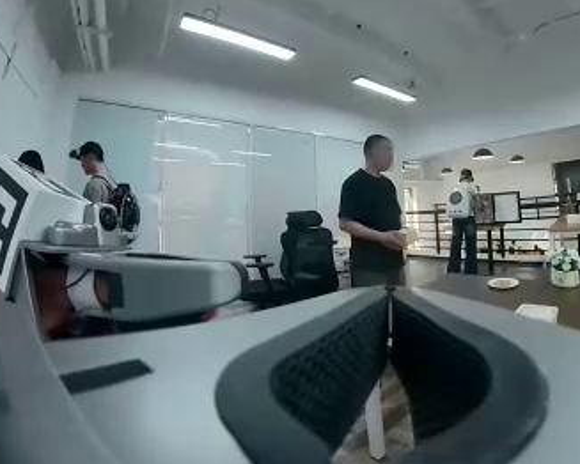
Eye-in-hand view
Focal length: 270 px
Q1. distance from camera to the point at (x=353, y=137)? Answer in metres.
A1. 4.497 m

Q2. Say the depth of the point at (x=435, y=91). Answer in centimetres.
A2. 413.5 cm

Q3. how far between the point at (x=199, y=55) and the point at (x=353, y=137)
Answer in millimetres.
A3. 2801 mm

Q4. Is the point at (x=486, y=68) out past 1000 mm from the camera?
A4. Yep

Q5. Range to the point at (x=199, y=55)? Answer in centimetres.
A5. 332.5 cm

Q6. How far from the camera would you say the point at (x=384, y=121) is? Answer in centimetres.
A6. 479.3 cm

